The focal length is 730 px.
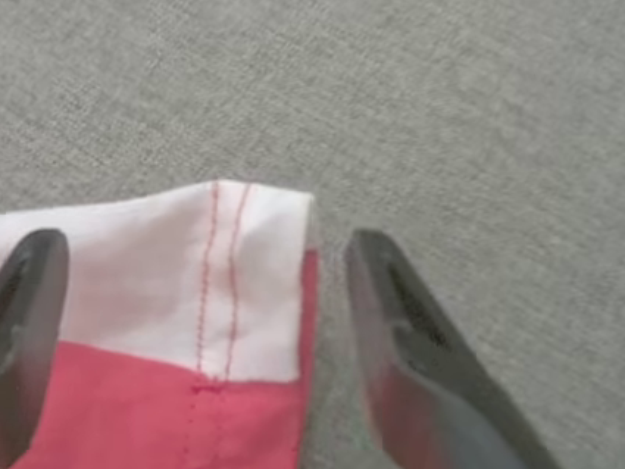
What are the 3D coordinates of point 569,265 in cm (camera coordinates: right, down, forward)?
(4.6, 0.5, 14.3)

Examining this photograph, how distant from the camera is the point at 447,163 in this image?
14.7 cm

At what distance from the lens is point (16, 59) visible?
0.149 metres

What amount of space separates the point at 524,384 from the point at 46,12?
123 millimetres

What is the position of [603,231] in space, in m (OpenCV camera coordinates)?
(0.053, -0.001, 0.145)

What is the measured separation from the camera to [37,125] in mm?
144

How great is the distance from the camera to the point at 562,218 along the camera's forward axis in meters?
0.145

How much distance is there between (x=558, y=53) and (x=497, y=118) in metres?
0.021

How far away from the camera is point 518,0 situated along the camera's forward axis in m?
0.161

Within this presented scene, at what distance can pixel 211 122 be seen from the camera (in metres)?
0.147

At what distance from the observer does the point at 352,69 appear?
153mm

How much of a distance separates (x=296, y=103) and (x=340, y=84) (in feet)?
0.033

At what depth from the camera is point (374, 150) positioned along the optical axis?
0.147 metres

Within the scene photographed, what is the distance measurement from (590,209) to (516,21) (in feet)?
0.141

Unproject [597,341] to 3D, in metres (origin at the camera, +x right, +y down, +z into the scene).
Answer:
(0.050, 0.019, 0.139)

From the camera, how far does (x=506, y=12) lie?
160mm
